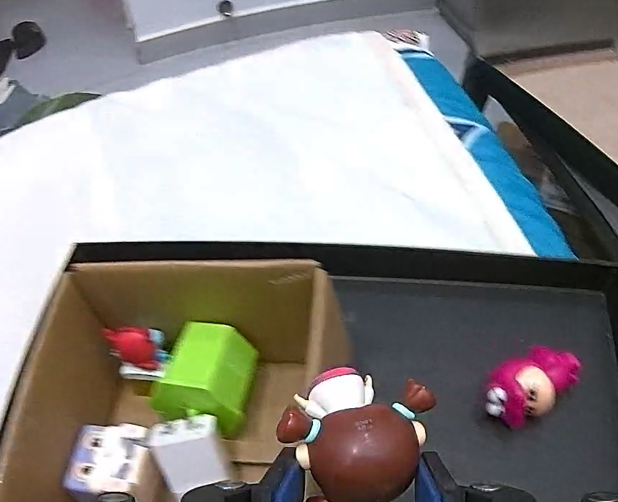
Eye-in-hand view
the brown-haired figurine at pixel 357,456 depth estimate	11.9cm.
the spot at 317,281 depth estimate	26.6cm.
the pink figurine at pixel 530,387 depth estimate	28.7cm.
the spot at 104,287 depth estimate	30.0cm.
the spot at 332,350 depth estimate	26.6cm.
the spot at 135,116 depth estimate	54.5cm.
